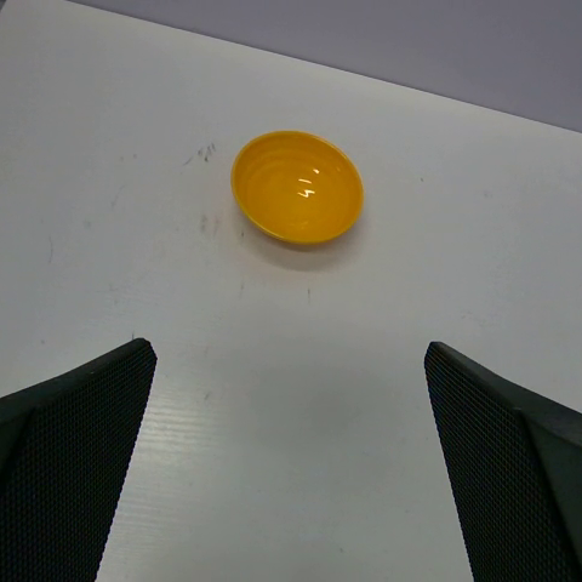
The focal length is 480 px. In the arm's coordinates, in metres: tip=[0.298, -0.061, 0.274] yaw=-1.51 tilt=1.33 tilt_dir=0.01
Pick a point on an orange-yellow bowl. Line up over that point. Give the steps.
Orange-yellow bowl: pixel (298, 188)
Spot straight below the gripper: (222, 452)
Error right in the image ~ 0.053 m
Error up in the image ~ 0.255 m
Image right, in the arm's axes = (cos(yaw), sin(yaw)) = (cos(-1.51), sin(-1.51)) = (0.061, -0.998)
Image up, in the arm's axes = (-sin(yaw), cos(yaw)) = (0.998, 0.061)
Move = error right * image right + error up * image up = 0.053 * (0.061, -0.998) + 0.255 * (0.998, 0.061) = (0.258, -0.037) m
Goal = tip + move = (0.298, -0.061) + (0.258, -0.037) = (0.556, -0.098) m
Length of the move = sqrt(0.258**2 + (-0.037)**2) = 0.261 m
Lined up before moving (within 0.02 m)? 0.261 >= 0.02, so no
